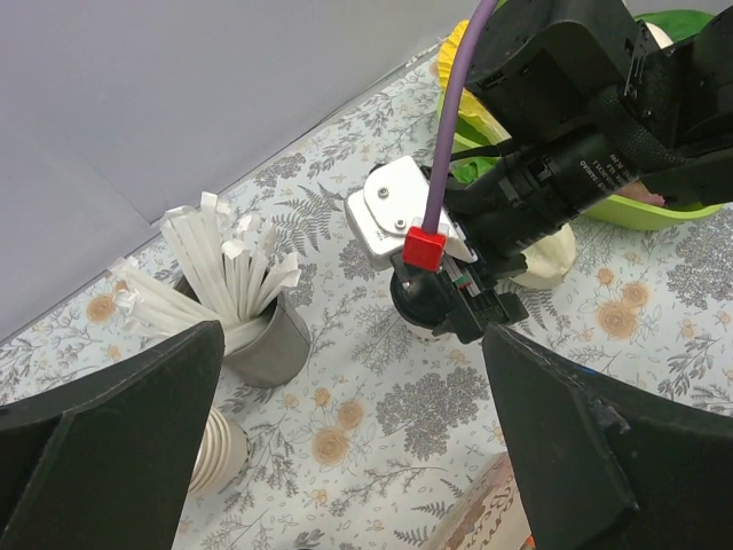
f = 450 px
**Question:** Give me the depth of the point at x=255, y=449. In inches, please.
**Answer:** About 20.0 in

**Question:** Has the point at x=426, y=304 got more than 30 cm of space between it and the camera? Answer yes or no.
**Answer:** Yes

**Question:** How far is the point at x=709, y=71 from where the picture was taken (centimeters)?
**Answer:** About 20.1 cm

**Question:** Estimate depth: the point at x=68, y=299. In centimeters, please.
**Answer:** About 60.5 cm

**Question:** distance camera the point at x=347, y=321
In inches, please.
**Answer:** About 21.9 in

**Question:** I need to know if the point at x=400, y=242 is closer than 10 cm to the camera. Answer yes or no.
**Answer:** No

